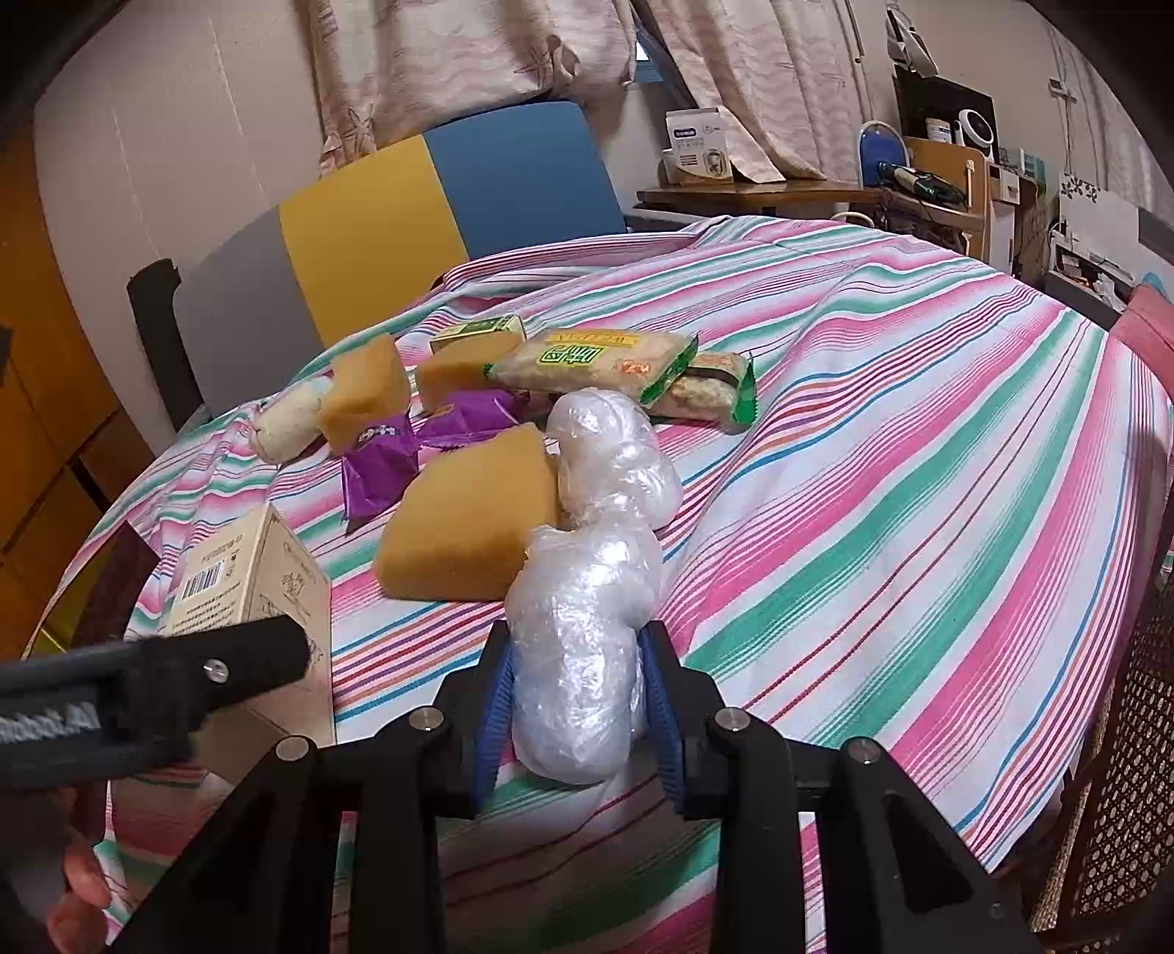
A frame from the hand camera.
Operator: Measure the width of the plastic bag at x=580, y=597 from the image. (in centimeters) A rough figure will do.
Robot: 3 cm
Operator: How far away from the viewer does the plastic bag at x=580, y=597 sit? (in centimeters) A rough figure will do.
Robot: 11 cm
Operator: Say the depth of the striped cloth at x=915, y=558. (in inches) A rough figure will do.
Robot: 5 in
